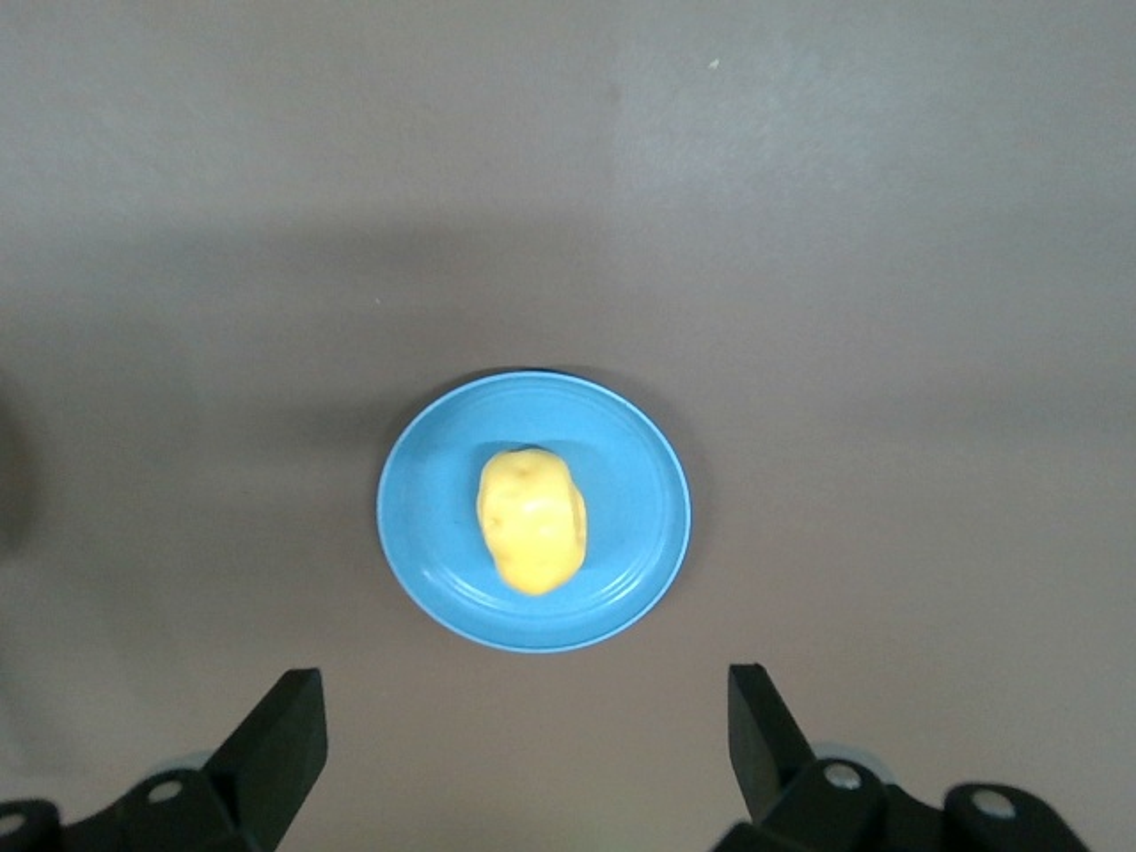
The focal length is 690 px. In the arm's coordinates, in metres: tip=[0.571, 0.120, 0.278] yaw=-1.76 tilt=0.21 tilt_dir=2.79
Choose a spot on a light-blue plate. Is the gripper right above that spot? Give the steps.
Light-blue plate: at (625, 469)
Going straight down, the gripper lands at: (564, 387)
Gap right in the image: about 0.038 m
Gap up in the image: about -0.053 m
Image right, in the arm's axes = (cos(yaw), sin(yaw)) = (cos(-1.76), sin(-1.76)) = (-0.188, -0.982)
Image up, in the arm's axes = (-sin(yaw), cos(yaw)) = (0.982, -0.188)
Move = gap right * image right + gap up * image up = 0.038 * (-0.188, -0.982) + (-0.053) * (0.982, -0.188) = (-0.059, -0.027) m
Target = tip + move = (0.571, 0.120) + (-0.059, -0.027) = (0.512, 0.093) m
Distance to move = sqrt((-0.059)^2 + (-0.027)^2) = 0.065 m
Lined up (within 0.02 m)? 0.065 >= 0.02, so no
